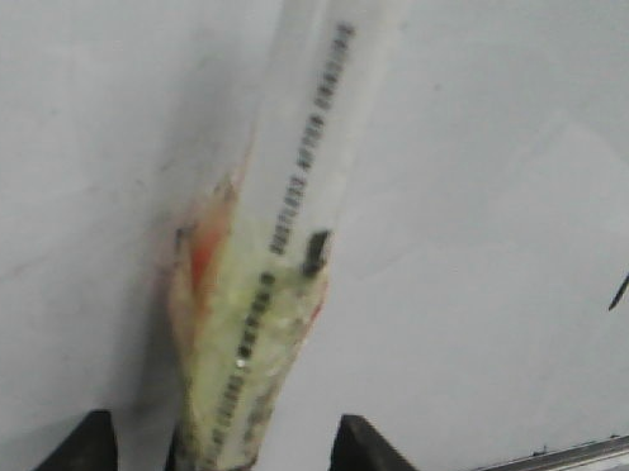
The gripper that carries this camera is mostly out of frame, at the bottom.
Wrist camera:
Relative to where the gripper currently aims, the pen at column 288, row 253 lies 8 mm to the right and 46 mm up.
